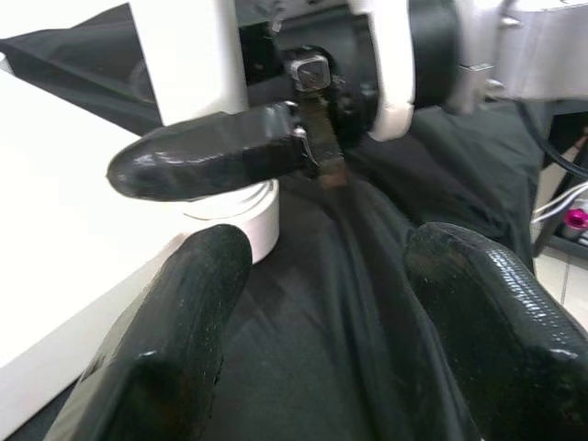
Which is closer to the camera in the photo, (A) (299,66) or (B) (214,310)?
(B) (214,310)

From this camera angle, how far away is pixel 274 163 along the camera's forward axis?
119 millimetres

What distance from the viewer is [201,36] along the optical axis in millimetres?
113

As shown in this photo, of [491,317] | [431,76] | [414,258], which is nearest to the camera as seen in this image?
[491,317]

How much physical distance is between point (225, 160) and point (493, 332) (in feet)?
0.274

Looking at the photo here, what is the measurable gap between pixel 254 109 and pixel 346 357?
0.115m

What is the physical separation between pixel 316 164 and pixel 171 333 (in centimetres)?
7.1

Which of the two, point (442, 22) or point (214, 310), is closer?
point (214, 310)

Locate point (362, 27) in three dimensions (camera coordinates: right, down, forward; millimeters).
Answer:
(21, -63, 119)

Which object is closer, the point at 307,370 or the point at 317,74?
the point at 317,74

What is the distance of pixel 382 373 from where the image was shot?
161mm

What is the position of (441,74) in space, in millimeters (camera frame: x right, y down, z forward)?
(50, -51, 128)

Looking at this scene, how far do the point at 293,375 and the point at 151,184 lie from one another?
0.335 feet

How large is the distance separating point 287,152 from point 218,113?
0.025 meters

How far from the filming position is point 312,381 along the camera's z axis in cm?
16.0

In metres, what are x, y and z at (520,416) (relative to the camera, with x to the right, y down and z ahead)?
(0.036, 0.032, 0.060)

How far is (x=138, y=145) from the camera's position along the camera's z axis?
0.363ft

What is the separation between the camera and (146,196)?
0.116 meters

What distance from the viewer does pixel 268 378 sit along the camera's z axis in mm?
160

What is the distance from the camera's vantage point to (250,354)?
16.8cm

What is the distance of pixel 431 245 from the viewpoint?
8.7 cm

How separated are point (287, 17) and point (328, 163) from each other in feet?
0.168

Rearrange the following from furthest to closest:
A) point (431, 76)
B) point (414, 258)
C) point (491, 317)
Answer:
1. point (431, 76)
2. point (414, 258)
3. point (491, 317)
